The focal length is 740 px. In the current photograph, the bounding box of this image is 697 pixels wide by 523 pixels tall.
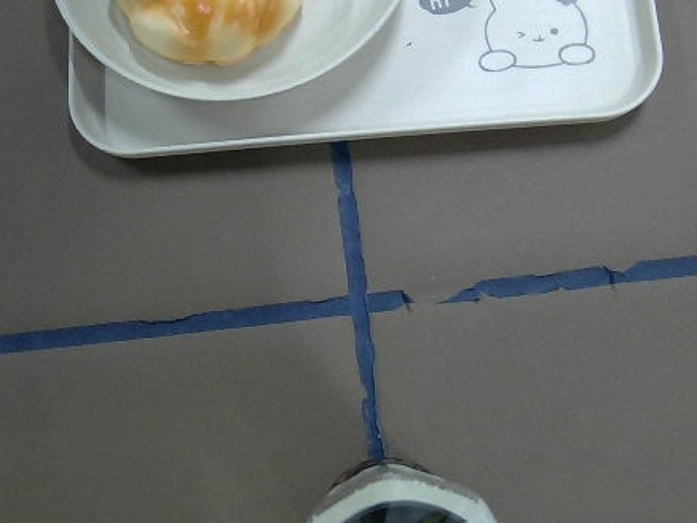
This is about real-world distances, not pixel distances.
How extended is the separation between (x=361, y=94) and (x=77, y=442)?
232 mm

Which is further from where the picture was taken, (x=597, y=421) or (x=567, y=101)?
(x=567, y=101)

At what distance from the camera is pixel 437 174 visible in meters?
0.389

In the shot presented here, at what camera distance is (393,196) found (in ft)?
1.270

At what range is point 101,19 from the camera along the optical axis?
399mm

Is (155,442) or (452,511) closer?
(452,511)

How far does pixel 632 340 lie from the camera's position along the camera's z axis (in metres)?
0.366

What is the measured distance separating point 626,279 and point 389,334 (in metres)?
0.120

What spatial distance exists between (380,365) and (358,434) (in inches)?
1.40

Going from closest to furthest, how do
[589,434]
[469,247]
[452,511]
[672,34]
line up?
[452,511] → [589,434] → [469,247] → [672,34]

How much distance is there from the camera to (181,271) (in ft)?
1.247

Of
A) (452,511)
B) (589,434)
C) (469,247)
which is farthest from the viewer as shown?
(469,247)

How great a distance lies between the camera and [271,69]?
15.69 inches

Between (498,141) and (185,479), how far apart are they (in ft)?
0.772

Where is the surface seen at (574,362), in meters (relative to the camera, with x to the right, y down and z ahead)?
(0.111, 0.050, 0.364)

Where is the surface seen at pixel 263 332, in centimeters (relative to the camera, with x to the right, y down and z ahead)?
(-4.3, 3.6, 37.2)

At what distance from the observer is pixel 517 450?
35.5 cm

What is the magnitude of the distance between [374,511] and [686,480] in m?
0.231

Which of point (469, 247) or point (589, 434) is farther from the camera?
point (469, 247)

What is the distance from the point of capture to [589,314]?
1.214 ft

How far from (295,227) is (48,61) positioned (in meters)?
0.170

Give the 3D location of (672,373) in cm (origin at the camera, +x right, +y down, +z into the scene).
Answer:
(15.7, 5.5, 36.2)

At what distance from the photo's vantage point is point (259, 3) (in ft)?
1.245
